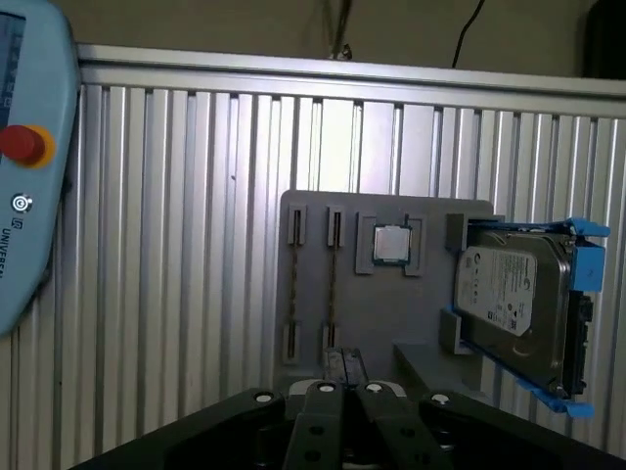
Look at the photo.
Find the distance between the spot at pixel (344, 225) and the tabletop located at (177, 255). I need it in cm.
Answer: 16.1 cm
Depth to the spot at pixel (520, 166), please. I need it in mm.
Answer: 379 mm
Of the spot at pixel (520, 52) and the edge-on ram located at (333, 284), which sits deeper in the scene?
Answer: The spot at pixel (520, 52)
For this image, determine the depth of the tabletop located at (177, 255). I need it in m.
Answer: 0.368 m
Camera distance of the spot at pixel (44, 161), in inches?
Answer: 12.9 in
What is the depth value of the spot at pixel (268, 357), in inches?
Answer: 14.9 in
